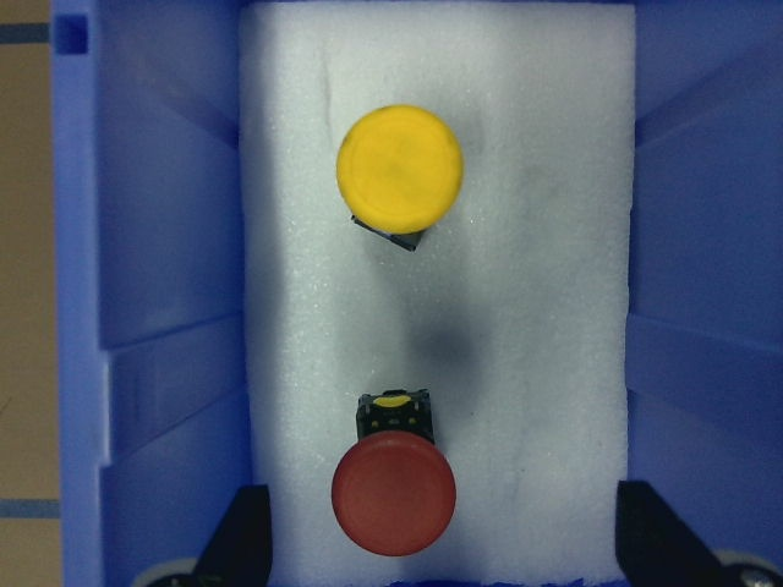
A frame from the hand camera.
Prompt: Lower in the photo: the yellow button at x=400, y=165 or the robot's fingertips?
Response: the robot's fingertips

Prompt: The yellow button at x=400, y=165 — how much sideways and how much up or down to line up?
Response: left: 11 millimeters; up: 95 millimeters

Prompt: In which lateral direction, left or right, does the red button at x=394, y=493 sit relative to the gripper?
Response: left

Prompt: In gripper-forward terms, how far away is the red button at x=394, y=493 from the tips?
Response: about 13 millimeters

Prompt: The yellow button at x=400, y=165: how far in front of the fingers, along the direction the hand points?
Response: about 20 millimeters

